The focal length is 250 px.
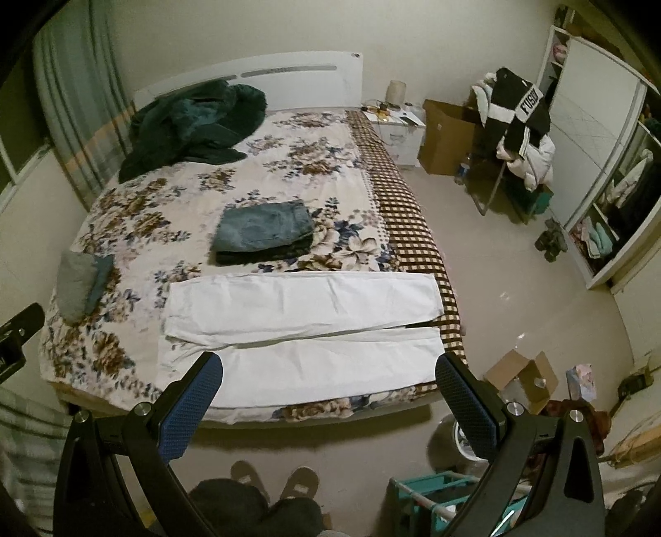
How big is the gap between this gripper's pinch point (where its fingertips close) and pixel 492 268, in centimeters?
173.9

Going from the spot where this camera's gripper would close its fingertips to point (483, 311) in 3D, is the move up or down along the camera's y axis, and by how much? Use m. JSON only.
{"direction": "down", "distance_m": 0.145}

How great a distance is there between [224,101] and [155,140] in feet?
1.647

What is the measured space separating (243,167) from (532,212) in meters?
2.129

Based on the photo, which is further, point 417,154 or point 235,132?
point 417,154

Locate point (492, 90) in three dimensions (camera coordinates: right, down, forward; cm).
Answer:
(117.7, -136.6, 122.4)

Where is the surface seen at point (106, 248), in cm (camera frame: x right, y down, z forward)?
(-88.1, -12.7, 74.7)

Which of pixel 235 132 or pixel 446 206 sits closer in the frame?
pixel 235 132

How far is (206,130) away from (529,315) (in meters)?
2.259

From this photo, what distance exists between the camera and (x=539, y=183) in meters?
1.313

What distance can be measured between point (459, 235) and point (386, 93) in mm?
1310

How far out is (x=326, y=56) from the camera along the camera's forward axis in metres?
1.432

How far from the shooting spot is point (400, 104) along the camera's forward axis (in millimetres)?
1756

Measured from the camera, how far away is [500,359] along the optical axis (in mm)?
1166

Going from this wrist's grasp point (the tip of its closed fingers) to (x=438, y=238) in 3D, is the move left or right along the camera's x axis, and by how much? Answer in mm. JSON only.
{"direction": "right", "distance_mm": 718}

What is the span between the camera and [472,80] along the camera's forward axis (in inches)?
59.38

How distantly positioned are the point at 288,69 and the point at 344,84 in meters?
0.457

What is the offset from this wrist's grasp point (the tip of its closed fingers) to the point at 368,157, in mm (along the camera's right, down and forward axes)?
(182, -609, 988)

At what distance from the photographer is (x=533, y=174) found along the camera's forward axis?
1.281 meters

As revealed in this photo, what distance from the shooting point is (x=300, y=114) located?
1533 millimetres

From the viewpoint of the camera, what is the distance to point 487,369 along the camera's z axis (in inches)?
44.87

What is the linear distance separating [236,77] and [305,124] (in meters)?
0.866

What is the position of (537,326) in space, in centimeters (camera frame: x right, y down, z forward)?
(132.9, 29.4, 125.5)

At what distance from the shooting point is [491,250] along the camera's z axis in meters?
1.564
